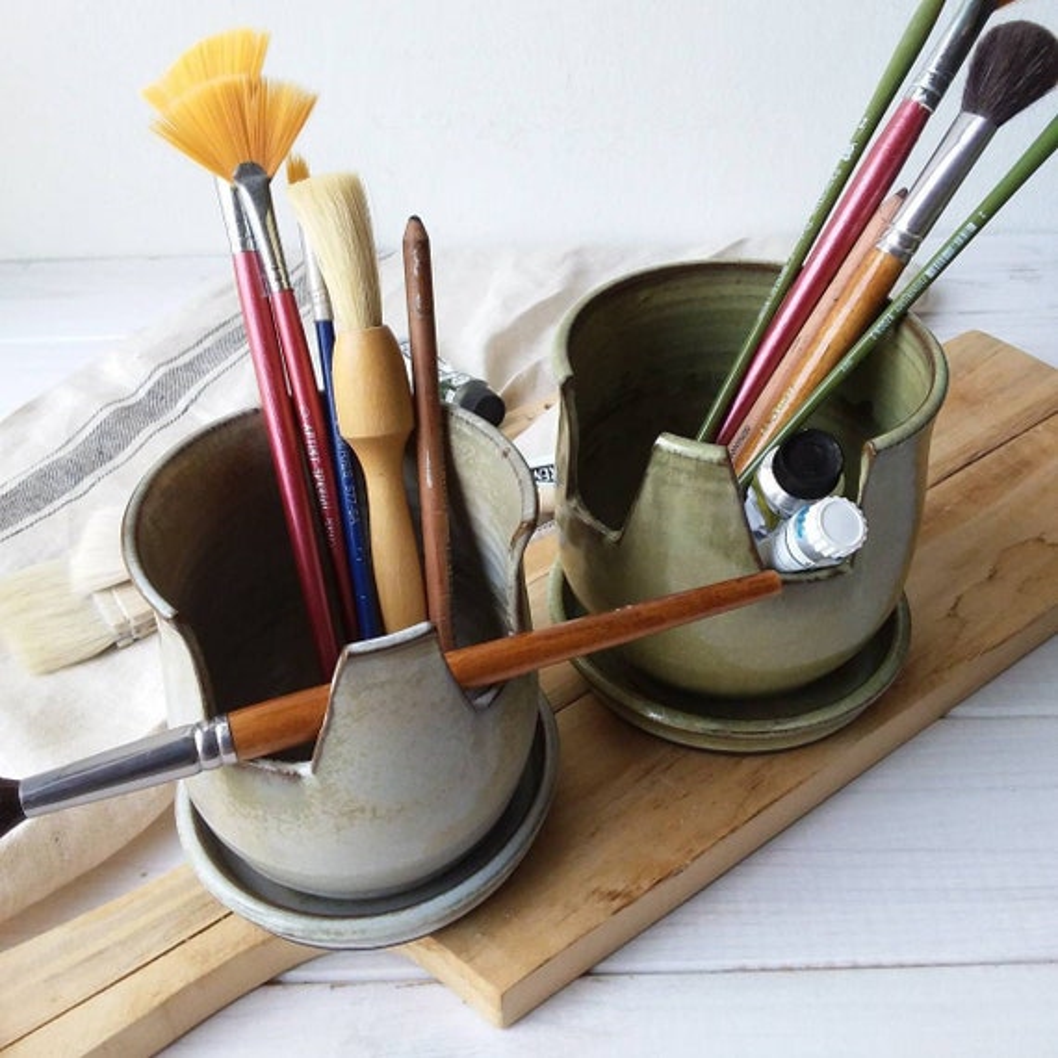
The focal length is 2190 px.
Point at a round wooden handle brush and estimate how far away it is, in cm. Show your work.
Pixel: (366, 381)
Opposite edges: (329, 173), (407, 626)
Apparent size = sqrt((407 - 329)**2 + (626 - 173)**2) = 460 px
Real size ~ 11.6 cm
Distance from the camera = focal length * real size / apparent size = 2190 * 11.6 / 460 = 55.2 cm
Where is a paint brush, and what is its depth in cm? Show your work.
Pixel: (260, 331)
Opposite edges: (205, 41), (327, 670)
Apparent size = sqrt((327 - 205)**2 + (670 - 41)**2) = 641 px
Real size ~ 16.8 cm
Distance from the camera = focal length * real size / apparent size = 2190 * 16.8 / 641 = 57.4 cm
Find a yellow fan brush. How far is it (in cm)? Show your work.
Pixel: (247, 164)
Opposite edges: (231, 75), (331, 654)
Apparent size = sqrt((331 - 231)**2 + (654 - 75)**2) = 588 px
Real size ~ 15.2 cm
Distance from the camera = focal length * real size / apparent size = 2190 * 15.2 / 588 = 56.6 cm
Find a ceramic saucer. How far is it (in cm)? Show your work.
Pixel: (385, 908)
Opposite edges: (225, 904), (537, 830)
Apparent size = sqrt((537 - 225)**2 + (904 - 830)**2) = 321 px
Real size ~ 8.3 cm
Distance from the camera = focal length * real size / apparent size = 2190 * 8.3 / 321 = 56.6 cm
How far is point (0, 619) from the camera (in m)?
0.70
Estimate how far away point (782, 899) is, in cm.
60.5
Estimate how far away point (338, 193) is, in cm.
55.2
